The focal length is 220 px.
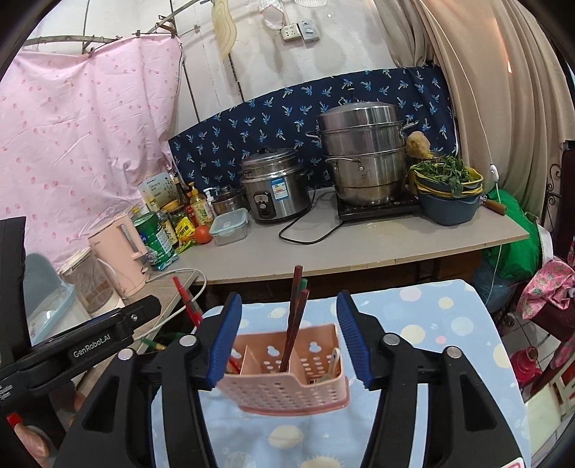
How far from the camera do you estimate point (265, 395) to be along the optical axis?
0.237 m

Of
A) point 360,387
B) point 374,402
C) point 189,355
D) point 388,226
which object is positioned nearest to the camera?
point 189,355

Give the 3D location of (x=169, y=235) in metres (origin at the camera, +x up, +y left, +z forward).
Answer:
(0.026, 0.520, 0.875)

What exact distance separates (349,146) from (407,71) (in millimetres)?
594

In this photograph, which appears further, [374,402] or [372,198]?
[372,198]

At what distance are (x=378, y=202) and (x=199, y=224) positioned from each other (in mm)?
791

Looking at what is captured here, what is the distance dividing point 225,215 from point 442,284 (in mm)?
812

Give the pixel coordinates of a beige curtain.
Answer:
[503,108]

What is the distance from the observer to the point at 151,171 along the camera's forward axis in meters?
0.963

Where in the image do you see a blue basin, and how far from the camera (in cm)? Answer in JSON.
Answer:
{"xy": [449, 209], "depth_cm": 50.3}

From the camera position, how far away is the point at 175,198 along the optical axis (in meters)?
1.087

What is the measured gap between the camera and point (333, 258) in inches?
22.38

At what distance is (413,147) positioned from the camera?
2.147 ft

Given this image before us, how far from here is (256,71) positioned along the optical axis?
0.880m

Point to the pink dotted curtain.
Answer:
(83, 137)

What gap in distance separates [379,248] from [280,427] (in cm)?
46.9

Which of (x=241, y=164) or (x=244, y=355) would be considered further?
(x=241, y=164)

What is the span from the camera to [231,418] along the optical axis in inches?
10.99

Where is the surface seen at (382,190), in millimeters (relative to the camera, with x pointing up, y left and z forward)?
(159, -290, 640)

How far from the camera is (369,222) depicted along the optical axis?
0.685 meters
